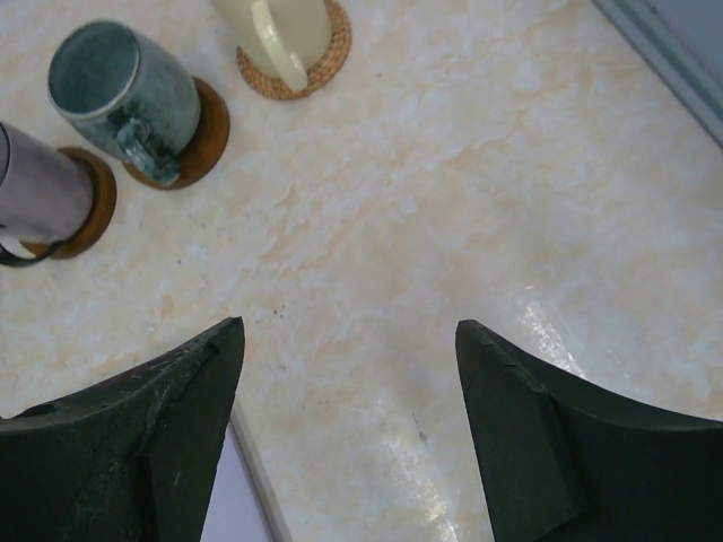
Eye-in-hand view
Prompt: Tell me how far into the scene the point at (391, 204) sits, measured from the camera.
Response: The depth is 35.1 centimeters.

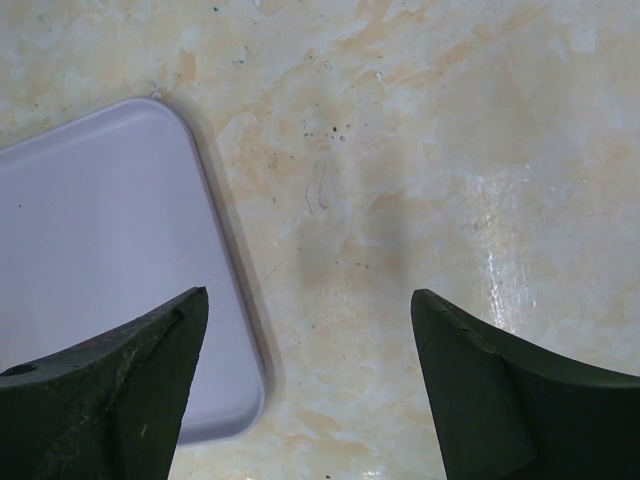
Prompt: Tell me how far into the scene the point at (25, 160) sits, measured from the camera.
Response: The depth is 26.5 centimeters.

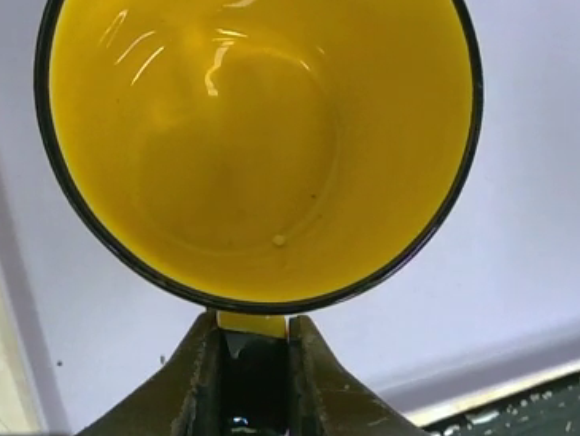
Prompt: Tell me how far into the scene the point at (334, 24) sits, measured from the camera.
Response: The depth is 14.8 centimeters.

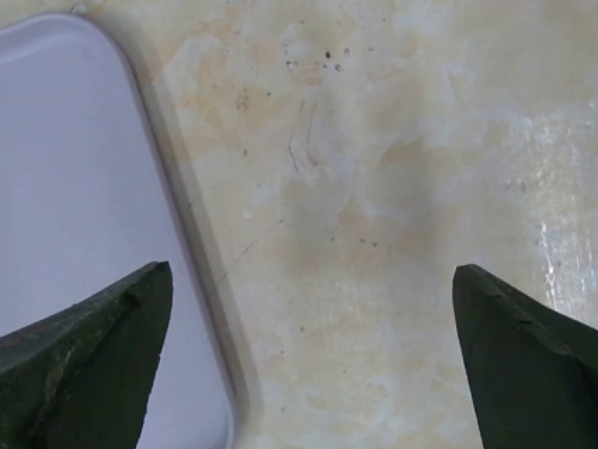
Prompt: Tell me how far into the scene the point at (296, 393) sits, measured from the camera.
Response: The depth is 25.1 centimeters.

